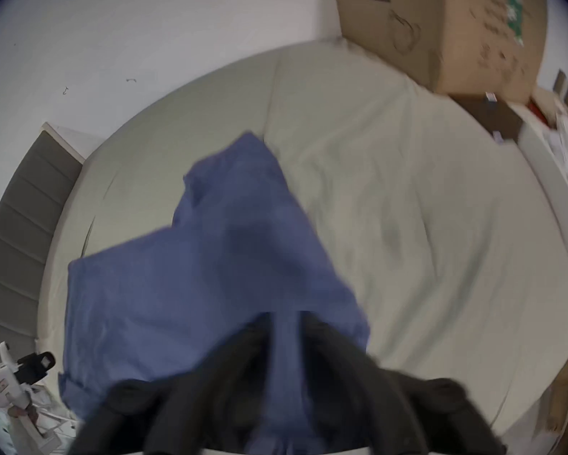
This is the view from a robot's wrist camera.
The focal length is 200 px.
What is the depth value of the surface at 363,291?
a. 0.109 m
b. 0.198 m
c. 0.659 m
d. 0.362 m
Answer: b
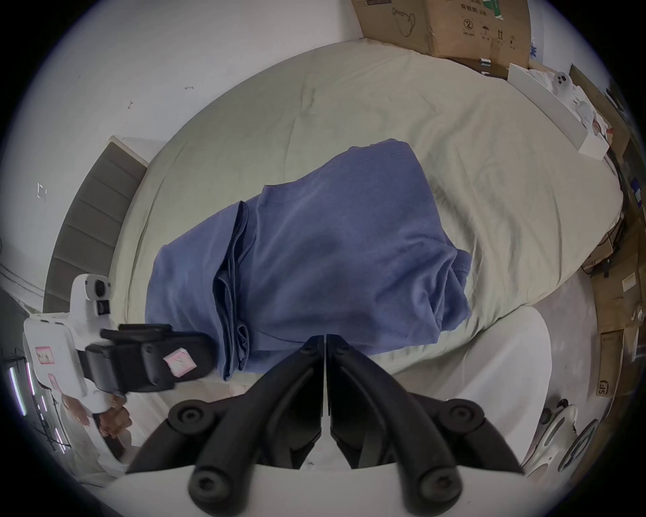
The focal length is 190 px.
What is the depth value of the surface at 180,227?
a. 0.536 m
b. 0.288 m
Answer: b
